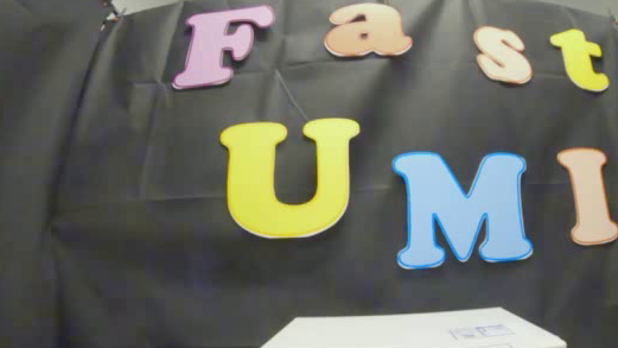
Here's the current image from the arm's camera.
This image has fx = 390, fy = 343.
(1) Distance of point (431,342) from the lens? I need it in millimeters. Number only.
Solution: 474
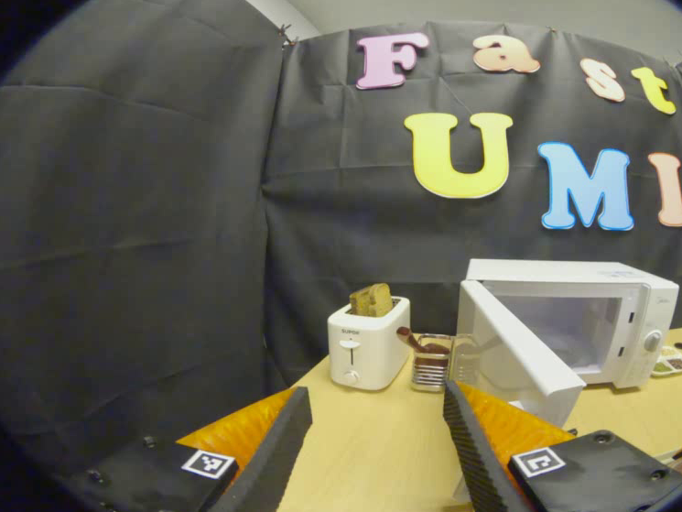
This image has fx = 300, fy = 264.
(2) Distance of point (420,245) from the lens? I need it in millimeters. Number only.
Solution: 889
